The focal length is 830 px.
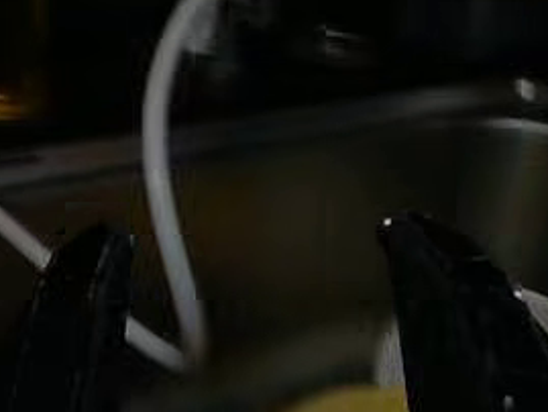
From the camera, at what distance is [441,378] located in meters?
0.088

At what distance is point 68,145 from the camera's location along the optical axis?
1.690 ft

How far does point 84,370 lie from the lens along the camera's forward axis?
0.077 meters

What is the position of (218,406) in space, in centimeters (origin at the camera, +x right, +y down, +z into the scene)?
(-3.9, 13.9, 58.9)

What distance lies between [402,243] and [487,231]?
58.5 cm

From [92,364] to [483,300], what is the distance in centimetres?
3.9

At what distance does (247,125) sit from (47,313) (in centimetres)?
49.8

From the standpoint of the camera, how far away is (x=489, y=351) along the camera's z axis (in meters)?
0.081

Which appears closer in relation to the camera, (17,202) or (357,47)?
(17,202)

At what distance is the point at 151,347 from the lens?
1.472 ft

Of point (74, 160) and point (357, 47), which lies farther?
point (357, 47)

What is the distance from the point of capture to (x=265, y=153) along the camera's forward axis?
1.892 feet

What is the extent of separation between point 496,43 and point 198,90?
26.6cm

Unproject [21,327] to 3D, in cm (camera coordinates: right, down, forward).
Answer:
(-2.6, 1.3, 8.5)

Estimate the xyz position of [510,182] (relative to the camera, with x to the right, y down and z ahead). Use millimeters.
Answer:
(181, -19, 655)

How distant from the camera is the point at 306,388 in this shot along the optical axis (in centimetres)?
62.3

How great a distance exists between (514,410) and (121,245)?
0.049 meters

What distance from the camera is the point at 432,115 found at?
0.647 m

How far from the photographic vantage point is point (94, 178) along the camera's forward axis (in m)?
0.518

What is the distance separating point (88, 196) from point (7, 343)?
1.428 feet
